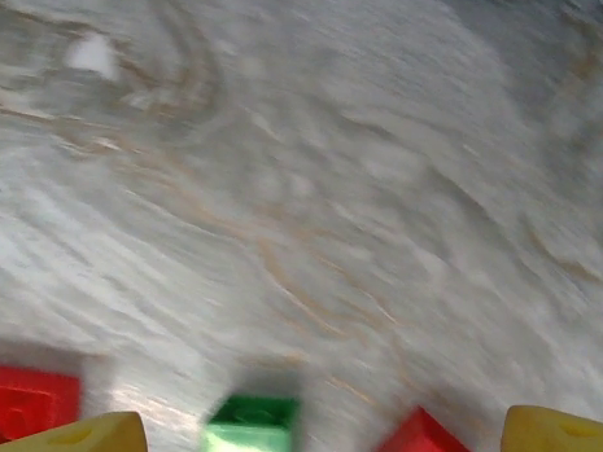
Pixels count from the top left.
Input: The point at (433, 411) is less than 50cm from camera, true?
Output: Yep
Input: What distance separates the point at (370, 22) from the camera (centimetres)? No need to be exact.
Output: Approx. 20cm
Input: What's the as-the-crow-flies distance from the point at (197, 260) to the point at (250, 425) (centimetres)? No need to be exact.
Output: Approx. 7cm
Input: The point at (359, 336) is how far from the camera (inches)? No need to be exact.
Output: Approx. 8in
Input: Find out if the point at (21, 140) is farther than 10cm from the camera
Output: Yep
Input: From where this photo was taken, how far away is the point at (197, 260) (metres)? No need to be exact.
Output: Approx. 0.21m
